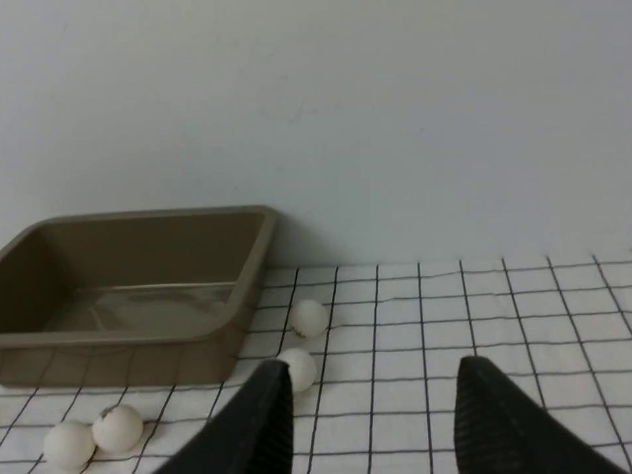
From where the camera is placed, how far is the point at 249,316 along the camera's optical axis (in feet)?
2.115

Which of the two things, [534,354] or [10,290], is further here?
[10,290]

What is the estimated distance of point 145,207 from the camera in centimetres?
72.8

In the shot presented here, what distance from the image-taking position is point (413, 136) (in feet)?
2.052

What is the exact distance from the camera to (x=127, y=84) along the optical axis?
64.6cm

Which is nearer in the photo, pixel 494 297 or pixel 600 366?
pixel 600 366

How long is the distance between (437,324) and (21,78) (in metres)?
0.511

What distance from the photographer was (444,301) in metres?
0.636

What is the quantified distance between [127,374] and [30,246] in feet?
0.725

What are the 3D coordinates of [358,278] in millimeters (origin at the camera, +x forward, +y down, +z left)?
(698, 49, -50)

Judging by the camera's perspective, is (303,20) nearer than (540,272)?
Yes

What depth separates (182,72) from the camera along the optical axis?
0.629 meters

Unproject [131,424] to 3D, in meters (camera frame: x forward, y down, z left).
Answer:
(0.519, 0.161, 0.157)

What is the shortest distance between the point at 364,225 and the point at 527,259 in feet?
0.634

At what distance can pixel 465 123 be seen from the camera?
608 mm

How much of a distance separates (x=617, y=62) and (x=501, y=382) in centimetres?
55.1

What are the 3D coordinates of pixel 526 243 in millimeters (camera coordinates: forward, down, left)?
(671, 8, -241)

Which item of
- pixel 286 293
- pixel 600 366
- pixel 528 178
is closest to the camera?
pixel 600 366

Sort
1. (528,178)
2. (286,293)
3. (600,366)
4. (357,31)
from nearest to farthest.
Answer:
(600,366) → (357,31) → (528,178) → (286,293)

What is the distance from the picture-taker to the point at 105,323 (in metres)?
0.686

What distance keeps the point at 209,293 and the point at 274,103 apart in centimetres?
23.5

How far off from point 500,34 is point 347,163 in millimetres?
202

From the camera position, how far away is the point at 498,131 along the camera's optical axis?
60.7 centimetres
